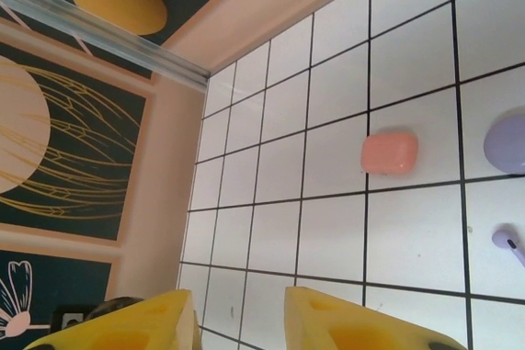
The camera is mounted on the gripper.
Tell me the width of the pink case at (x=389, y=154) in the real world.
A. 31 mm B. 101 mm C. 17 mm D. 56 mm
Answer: D
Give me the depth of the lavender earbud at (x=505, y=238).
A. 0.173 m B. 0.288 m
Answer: B
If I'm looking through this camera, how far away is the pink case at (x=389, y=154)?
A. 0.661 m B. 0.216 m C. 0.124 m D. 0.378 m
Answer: D
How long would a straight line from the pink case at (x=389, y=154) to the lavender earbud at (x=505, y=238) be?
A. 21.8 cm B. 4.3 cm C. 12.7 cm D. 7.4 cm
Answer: C
